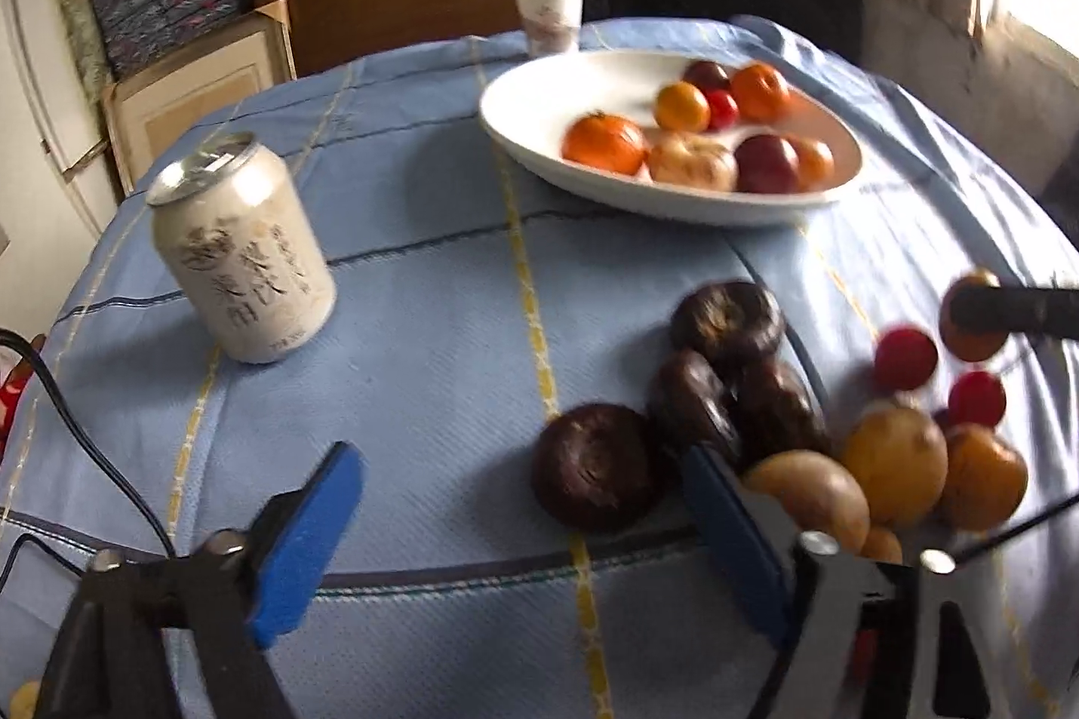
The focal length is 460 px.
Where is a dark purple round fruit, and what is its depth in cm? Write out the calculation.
Location: (596, 477)
Endpoints: (531, 487), (655, 451)
Size in pixels = √((655 - 531)² + (487 - 451)²) = 129 px
True size ≈ 3.8 cm
Depth = focal length · true size / size in pixels = 460 · 3.8 / 129 = 13.6 cm
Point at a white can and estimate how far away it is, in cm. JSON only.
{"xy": [235, 239], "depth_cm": 14.4}
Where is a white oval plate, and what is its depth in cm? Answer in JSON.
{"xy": [533, 103], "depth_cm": 30.8}
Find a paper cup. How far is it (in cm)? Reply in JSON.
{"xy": [550, 7], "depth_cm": 39.3}
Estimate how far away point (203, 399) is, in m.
0.18
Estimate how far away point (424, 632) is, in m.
0.11
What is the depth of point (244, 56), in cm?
92.7
